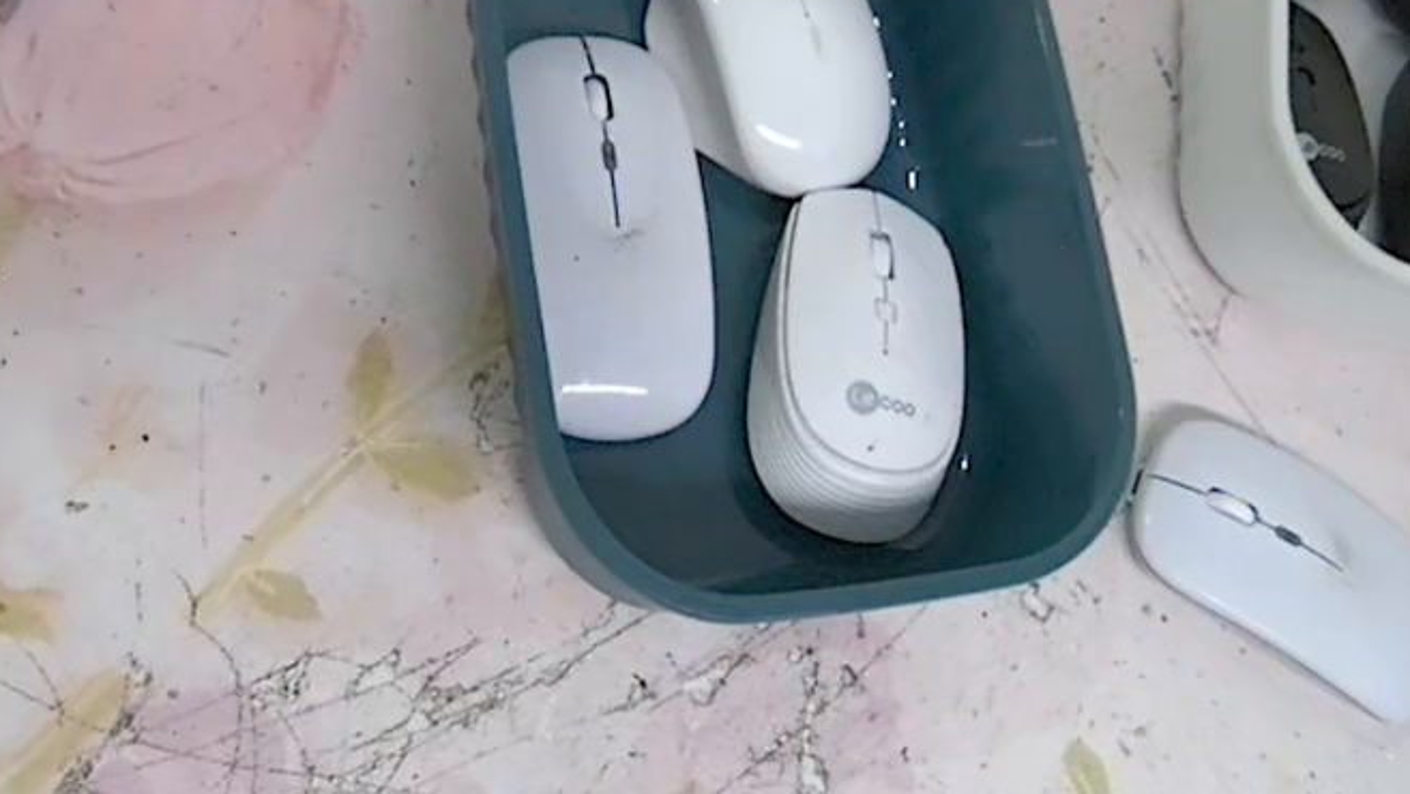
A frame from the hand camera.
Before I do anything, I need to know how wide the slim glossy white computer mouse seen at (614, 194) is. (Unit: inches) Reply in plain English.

The slim glossy white computer mouse seen at (614, 194) is approximately 1.9 in in width.

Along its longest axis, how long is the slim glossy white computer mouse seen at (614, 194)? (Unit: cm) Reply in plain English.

The object referred to as the slim glossy white computer mouse seen at (614, 194) is roughly 10.8 cm long.

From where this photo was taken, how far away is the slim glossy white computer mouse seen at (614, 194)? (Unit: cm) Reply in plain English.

The z-distance from the camera to the slim glossy white computer mouse seen at (614, 194) is 39.7 cm.

